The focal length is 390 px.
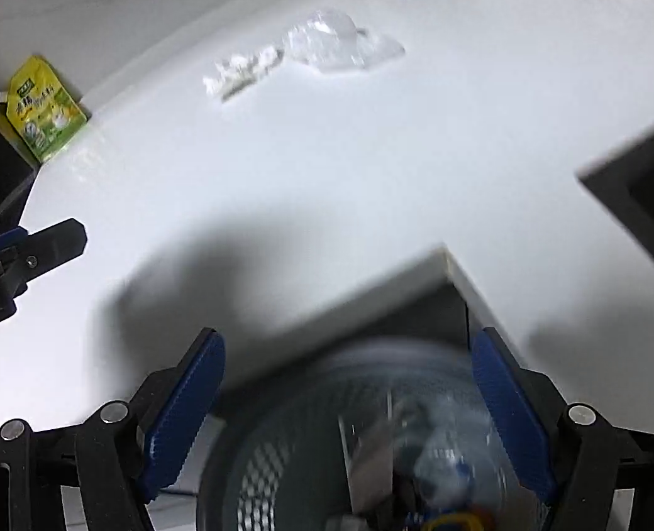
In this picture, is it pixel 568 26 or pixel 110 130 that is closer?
pixel 568 26

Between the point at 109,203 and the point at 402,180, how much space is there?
303 mm

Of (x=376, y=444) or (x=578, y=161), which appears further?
(x=376, y=444)

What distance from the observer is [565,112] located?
0.733 ft

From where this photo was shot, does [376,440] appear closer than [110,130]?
Yes

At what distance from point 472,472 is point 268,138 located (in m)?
0.425

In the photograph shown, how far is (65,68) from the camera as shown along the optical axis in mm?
501

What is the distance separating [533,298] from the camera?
171 millimetres

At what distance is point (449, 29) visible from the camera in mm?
329

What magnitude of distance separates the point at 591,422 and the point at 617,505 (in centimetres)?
10.3

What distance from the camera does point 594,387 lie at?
13.7cm

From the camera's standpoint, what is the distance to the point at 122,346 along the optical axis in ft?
0.808

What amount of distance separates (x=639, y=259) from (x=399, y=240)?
13.8cm

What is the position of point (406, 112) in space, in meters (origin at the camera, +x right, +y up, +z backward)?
(0.060, 0.117, -0.275)

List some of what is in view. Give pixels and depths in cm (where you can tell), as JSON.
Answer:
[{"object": "tissue", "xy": [241, 68], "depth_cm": 37.6}, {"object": "grey mesh trash bin", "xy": [278, 480]}, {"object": "wrapper", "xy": [339, 43], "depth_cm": 33.7}]

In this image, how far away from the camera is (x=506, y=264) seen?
0.185 m

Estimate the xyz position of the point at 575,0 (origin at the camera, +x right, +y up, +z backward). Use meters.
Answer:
(0.289, 0.308, -0.303)

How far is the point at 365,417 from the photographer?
341 millimetres
